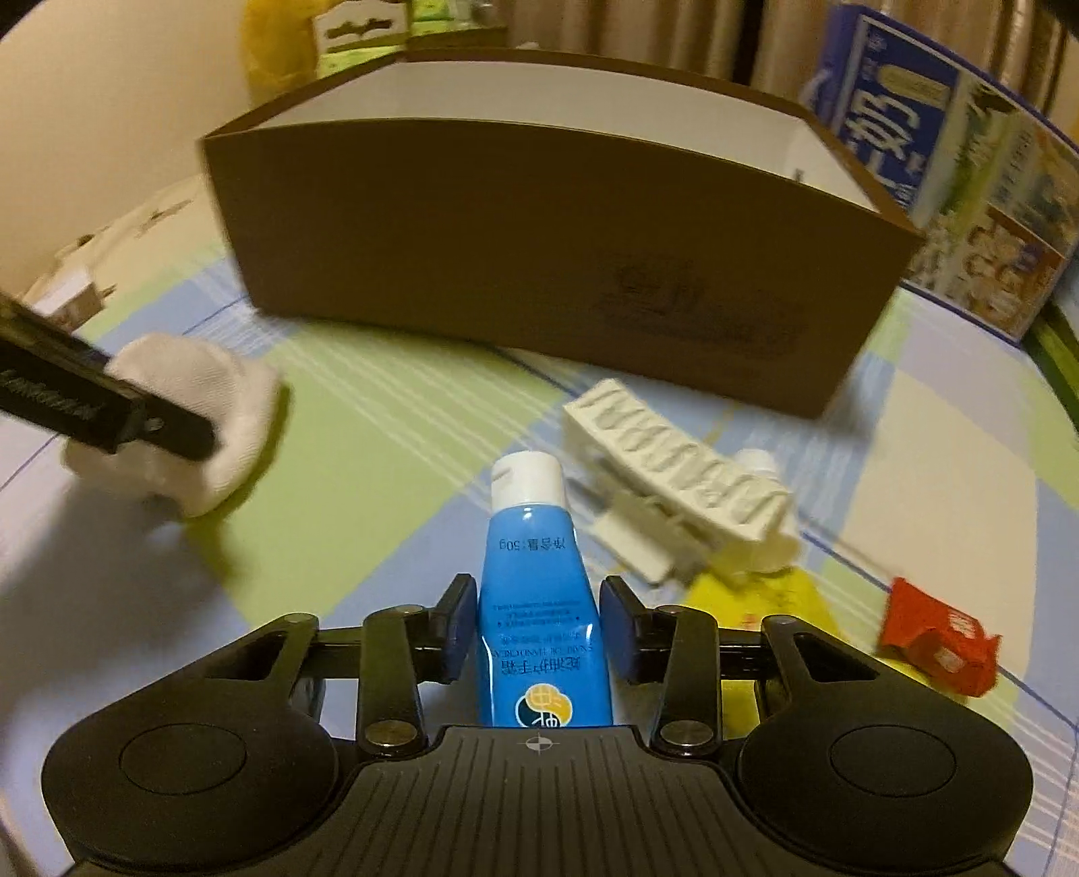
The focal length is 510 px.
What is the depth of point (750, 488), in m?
0.157
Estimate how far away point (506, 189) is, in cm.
17.8
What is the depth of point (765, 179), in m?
0.148
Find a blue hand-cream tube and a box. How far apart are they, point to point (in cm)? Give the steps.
Blue hand-cream tube: pixel (541, 643), depth ≈ 12.0 cm
Box: pixel (634, 217), depth ≈ 17.6 cm
Difference across the image ≈ 14.5 cm
Depth difference = 17.6 - 12.0 = 5.6 cm
Total distance = √(difference across the image² + depth difference²) = √(14.5² + 5.6²) = 15.5 cm
